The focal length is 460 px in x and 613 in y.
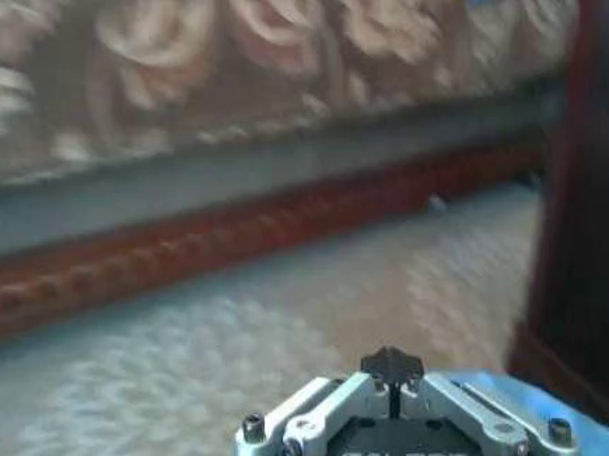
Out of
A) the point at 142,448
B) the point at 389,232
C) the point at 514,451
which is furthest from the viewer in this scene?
the point at 389,232

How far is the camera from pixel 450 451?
120mm

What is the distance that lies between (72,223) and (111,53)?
20.9 cm

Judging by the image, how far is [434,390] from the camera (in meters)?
0.144

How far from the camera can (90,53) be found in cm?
55.7

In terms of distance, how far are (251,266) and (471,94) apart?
51.2cm

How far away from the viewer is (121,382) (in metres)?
0.715

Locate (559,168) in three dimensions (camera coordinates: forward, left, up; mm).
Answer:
(574, -345, 60)

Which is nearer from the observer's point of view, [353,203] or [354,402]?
[354,402]

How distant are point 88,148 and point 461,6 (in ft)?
2.057

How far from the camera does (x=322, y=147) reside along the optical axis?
2.749ft

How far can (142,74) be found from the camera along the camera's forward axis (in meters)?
0.584

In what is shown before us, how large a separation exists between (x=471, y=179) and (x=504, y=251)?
158 millimetres

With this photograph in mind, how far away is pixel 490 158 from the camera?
1.064 m

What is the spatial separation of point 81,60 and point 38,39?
1.65 inches

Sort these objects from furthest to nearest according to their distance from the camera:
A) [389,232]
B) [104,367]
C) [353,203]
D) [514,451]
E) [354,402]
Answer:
[389,232], [353,203], [104,367], [354,402], [514,451]

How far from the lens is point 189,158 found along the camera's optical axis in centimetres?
72.6

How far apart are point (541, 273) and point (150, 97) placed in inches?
22.06

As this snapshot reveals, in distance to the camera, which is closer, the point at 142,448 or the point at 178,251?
the point at 142,448

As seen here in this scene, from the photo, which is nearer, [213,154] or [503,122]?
[213,154]

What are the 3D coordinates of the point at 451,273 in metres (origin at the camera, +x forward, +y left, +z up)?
(0.908, -0.304, -0.070)

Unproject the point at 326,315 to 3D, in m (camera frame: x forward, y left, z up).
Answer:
(0.821, -0.043, -0.117)

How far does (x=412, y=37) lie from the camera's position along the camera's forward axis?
2.479 feet
